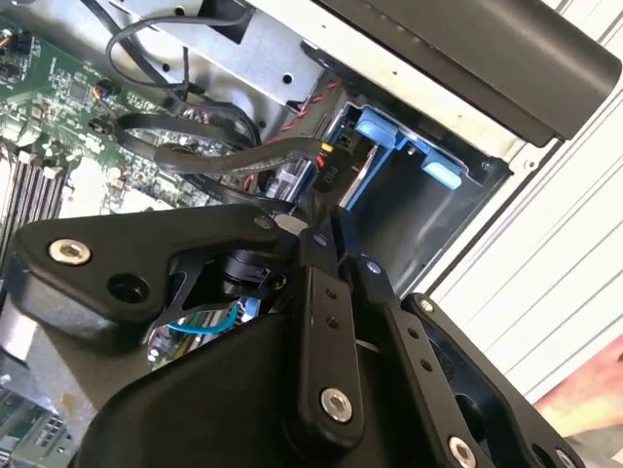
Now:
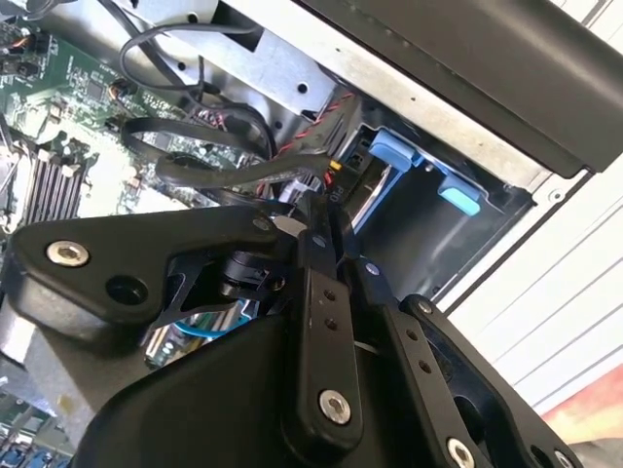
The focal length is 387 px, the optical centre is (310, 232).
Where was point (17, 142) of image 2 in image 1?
out of view
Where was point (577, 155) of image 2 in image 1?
[548, 124]
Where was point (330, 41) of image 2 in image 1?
[316, 20]
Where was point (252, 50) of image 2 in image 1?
[238, 42]
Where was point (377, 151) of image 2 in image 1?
[364, 129]
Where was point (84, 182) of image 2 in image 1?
[66, 185]
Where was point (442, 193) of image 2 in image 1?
[425, 167]
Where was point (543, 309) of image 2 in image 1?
[524, 300]
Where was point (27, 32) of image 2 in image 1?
[9, 33]
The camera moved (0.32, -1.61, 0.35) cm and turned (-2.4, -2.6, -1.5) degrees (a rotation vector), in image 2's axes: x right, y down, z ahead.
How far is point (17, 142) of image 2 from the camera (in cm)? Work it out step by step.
In image 1: out of view, so can't triangulate
Estimated depth ≈ 31.4 cm
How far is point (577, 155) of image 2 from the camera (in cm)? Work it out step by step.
In image 1: (548, 124)
Lens distortion: small
Without the rotation = (548, 124) rotated by (2.4, 2.6, 1.5) degrees = (579, 110)
Shift in y = 110 - 155 = -45 px
Pixels from centre = 110 - 232 = -122 px
Depth = (focal length × move down - pixels from centre × move ahead) / shift = (387 × (-1.61) - (-122) × 0.35) / (-45) = (-623.07 - (-42.7)) / (-45) = -580.37 / (-45) = 12.9 cm
